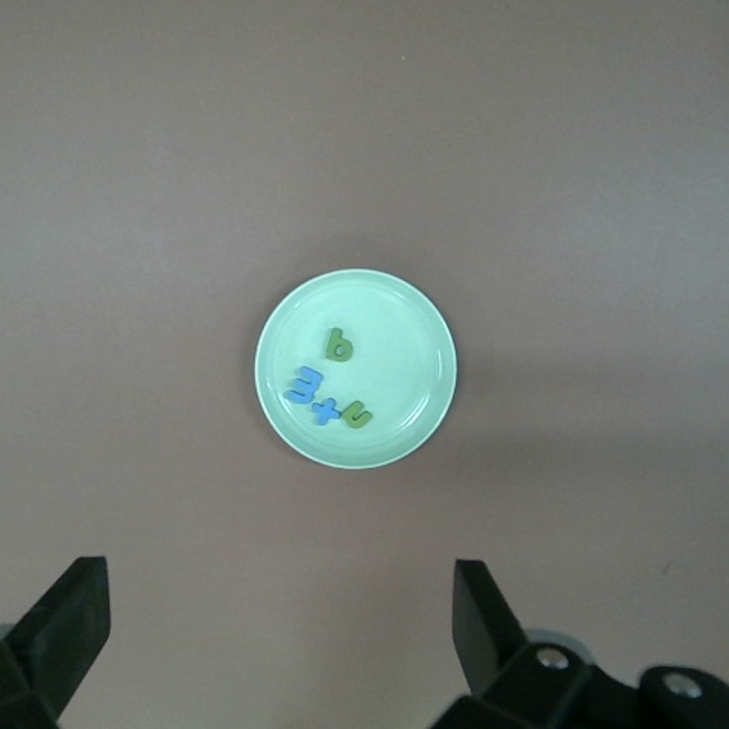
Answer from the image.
How wide is the pale mint green plate at (392, 365) from the gripper's point of view? Tell me briefly. Answer: Best guess: 199 mm.
